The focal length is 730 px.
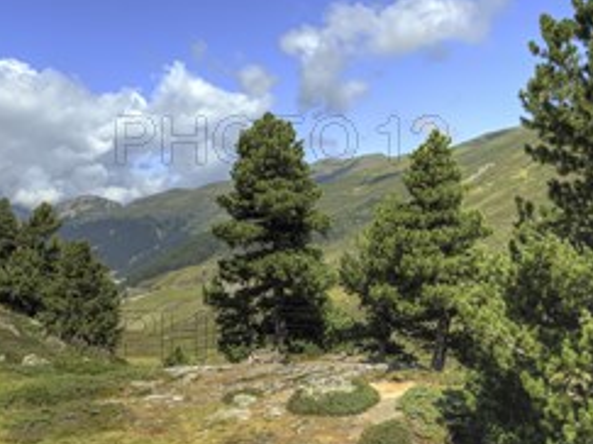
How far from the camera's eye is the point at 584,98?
1850 centimetres

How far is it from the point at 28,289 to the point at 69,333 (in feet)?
18.8

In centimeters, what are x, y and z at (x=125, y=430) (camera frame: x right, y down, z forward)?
(-718, 887, 3183)

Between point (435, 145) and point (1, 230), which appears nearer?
point (435, 145)

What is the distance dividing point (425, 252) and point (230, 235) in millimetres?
13031

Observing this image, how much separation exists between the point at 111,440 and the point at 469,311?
56.5 ft

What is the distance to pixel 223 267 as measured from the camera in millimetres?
48491

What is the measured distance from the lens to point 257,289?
1908 inches

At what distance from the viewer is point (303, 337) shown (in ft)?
166

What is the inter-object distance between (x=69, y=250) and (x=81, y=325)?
797 cm

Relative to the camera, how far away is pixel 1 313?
61.1 metres

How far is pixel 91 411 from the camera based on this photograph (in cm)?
3460

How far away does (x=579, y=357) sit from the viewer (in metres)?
16.9

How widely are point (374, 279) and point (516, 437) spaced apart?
849 inches

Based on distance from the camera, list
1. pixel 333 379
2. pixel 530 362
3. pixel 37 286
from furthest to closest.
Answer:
pixel 37 286 → pixel 333 379 → pixel 530 362

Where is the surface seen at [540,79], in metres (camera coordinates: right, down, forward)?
(6.83, -3.98, 19.69)

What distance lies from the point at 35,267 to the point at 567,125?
210ft

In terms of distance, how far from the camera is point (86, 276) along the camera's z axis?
75.2 meters

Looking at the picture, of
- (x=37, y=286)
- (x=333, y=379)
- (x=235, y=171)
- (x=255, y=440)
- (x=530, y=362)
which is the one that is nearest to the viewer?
(x=530, y=362)

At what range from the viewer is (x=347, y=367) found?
4011 centimetres

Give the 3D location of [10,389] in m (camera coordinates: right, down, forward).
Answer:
(-15.17, 8.93, 40.50)

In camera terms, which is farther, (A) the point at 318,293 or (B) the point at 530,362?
(A) the point at 318,293

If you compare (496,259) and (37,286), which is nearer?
(496,259)
